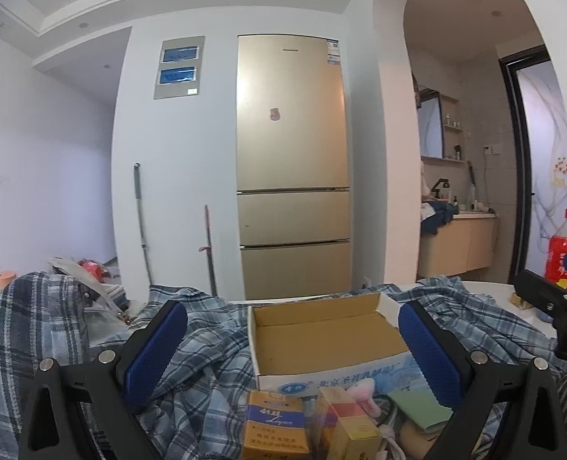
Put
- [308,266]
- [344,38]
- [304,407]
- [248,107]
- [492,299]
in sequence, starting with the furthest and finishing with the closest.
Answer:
[344,38]
[308,266]
[248,107]
[492,299]
[304,407]

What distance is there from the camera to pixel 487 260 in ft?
4.760

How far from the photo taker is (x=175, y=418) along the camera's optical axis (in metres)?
0.178

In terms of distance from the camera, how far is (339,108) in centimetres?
109.9

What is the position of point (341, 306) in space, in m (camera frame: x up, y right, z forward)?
(-0.134, 0.100, 0.421)

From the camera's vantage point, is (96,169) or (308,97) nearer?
(308,97)

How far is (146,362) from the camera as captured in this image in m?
0.067

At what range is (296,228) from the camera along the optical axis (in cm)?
114.8

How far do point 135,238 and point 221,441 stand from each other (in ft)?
5.446

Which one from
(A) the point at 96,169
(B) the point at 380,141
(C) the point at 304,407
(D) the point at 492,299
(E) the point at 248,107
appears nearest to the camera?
(C) the point at 304,407

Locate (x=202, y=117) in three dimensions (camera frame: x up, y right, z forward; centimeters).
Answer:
(72.7, -52.9, 148.3)

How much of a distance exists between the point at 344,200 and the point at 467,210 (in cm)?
130.9

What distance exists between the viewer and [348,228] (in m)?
1.181

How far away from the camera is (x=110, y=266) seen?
9.647 ft

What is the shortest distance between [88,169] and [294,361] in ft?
11.672

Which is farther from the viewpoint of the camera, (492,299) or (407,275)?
(407,275)

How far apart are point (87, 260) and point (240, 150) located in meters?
2.509

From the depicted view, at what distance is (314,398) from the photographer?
233 millimetres

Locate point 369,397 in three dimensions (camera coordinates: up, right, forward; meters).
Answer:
(-0.161, 0.081, 0.196)

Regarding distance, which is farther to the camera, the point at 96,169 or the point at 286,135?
the point at 96,169

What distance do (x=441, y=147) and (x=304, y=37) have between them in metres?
1.419

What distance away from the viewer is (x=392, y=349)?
31.1 centimetres

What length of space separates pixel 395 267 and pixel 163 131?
1672 millimetres
